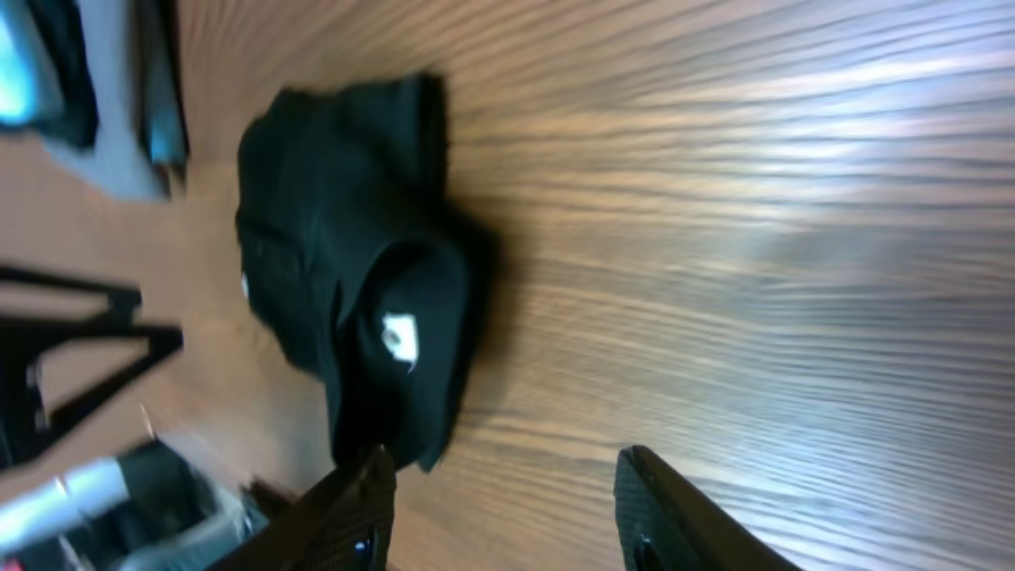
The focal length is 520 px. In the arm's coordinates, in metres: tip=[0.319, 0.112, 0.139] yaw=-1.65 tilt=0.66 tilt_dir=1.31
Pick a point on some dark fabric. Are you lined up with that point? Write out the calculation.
Dark fabric: at (360, 248)
Spot straight below the gripper: (728, 280)
Offset right in the image ~ -0.158 m
Offset up in the image ~ -0.001 m
Image right, in the arm's axes = (cos(yaw), sin(yaw)) = (cos(-1.65), sin(-1.65)) = (-0.079, -0.997)
Image up, in the arm's axes = (-sin(yaw), cos(yaw)) = (0.997, -0.079)
Move = offset right * image right + offset up * image up = -0.158 * (-0.079, -0.997) + (-0.001) * (0.997, -0.079) = (0.011, 0.158) m
Target = tip + move = (0.319, 0.112) + (0.011, 0.158) = (0.330, 0.270) m
Distance to move = sqrt(0.011**2 + 0.158**2) = 0.158 m
Lined up (within 0.02 m)? 0.158 >= 0.02, so no
